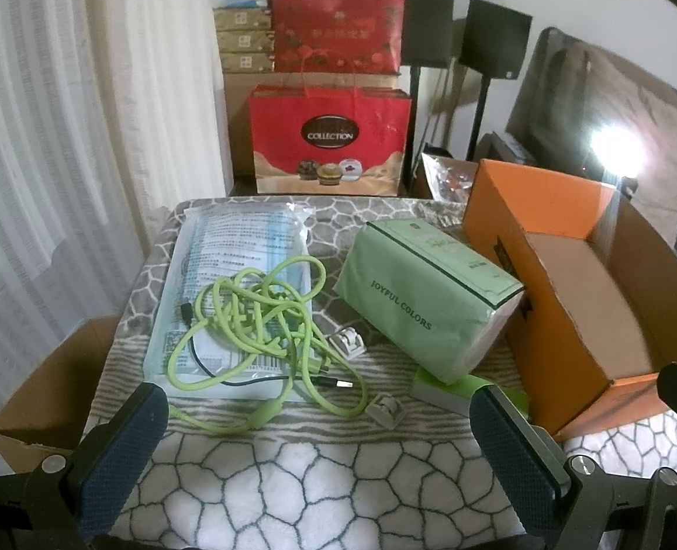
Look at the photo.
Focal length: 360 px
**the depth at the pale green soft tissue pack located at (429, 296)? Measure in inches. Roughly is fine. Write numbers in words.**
Nine inches

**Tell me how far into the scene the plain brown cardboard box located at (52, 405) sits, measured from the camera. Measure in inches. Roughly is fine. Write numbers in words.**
Fourteen inches

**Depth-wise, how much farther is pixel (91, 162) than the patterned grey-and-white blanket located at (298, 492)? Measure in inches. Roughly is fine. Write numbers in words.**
Six inches

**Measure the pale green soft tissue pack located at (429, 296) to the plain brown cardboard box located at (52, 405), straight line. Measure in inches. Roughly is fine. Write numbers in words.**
Twenty inches

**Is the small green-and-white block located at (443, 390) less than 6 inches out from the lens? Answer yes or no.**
No

